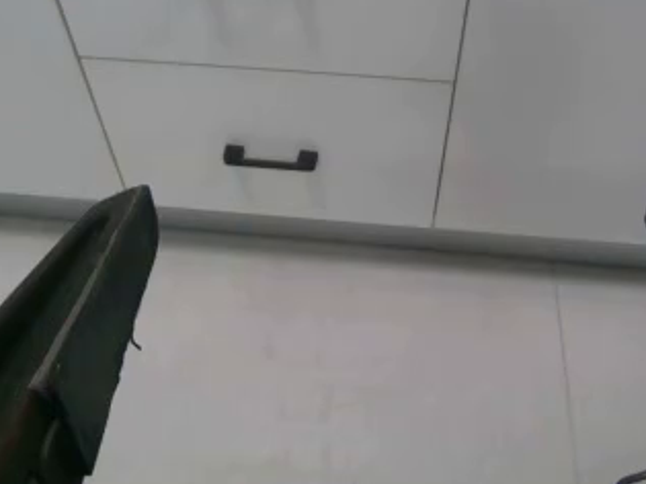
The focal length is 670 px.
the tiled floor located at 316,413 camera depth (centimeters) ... 77
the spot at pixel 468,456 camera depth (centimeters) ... 74
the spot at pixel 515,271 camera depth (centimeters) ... 88
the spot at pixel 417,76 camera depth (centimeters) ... 63
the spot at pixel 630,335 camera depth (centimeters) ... 82
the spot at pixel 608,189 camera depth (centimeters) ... 71
